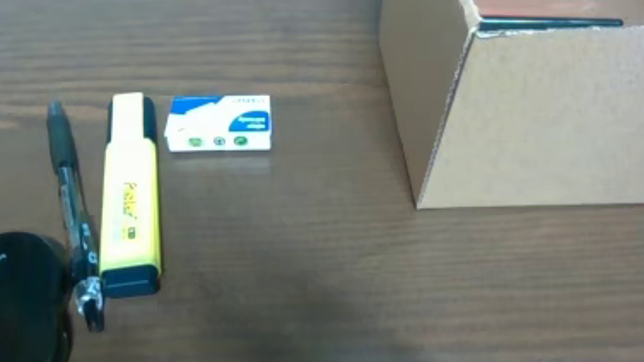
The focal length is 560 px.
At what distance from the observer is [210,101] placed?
284mm

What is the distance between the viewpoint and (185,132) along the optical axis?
0.273m

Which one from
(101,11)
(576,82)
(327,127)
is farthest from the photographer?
(101,11)

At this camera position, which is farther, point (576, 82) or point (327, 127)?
point (327, 127)

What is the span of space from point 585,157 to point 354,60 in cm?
14.5

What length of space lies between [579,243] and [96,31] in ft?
0.984

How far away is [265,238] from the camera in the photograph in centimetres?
25.1

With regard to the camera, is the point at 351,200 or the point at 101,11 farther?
the point at 101,11

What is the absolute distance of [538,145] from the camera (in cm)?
23.2

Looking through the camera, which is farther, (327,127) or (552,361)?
(327,127)

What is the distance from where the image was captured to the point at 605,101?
215 millimetres

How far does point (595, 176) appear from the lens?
9.90 inches

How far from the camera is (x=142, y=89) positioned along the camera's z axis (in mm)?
311

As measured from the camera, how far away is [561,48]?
19.4 cm

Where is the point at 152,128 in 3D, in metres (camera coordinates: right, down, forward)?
(-0.086, -0.026, 0.275)

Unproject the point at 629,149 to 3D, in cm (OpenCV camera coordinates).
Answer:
(12.3, -1.2, 23.9)

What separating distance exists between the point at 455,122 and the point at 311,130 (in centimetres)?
9.8

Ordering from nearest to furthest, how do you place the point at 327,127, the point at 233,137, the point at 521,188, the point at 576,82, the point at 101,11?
the point at 576,82, the point at 521,188, the point at 233,137, the point at 327,127, the point at 101,11

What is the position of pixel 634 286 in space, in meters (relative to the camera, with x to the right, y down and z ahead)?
(0.131, 0.045, 0.248)

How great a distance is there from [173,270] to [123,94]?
0.343 ft

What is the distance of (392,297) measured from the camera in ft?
0.775

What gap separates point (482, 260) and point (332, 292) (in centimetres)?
6.9

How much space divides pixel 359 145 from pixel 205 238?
0.095 metres
